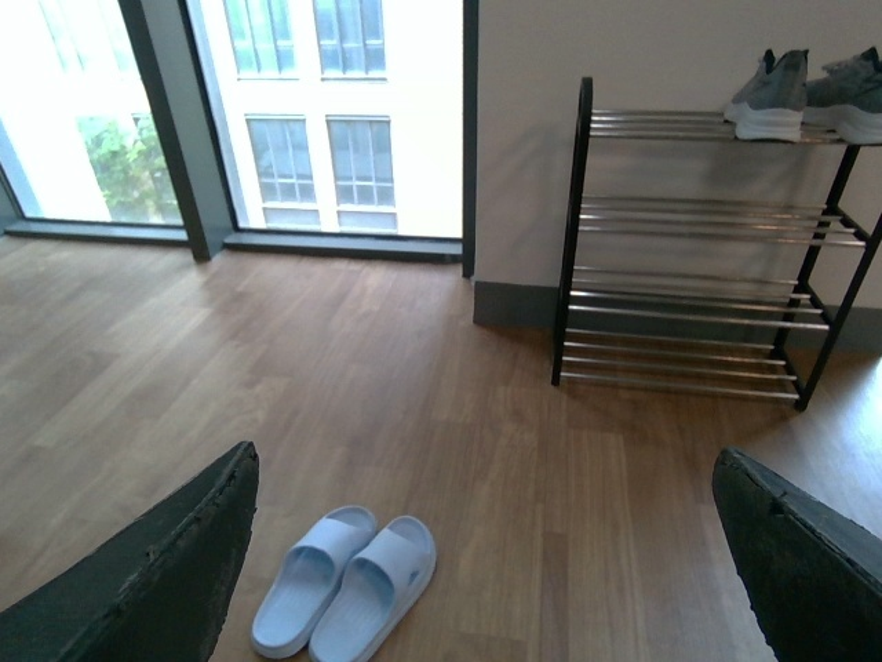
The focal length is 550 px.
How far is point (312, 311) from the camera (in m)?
1.391
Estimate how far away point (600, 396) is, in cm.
108.9
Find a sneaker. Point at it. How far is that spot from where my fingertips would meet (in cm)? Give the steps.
Where the fingertips would meet: at (484, 461), depth ≈ 10.0 cm
Sneaker: at (766, 109), depth ≈ 77.6 cm
Ahead = object depth − fingertip depth = 77.6 − 10.0 = 67.6 cm
Right of the fingertips ≈ 45.7 cm
Down from the fingertips ≈ -34.8 cm
Straight-line distance = √(ahead² + right² + down²) = √(67.6² + 45.7² + (-34.8)²) = 88.7 cm
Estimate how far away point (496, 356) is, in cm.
121.5
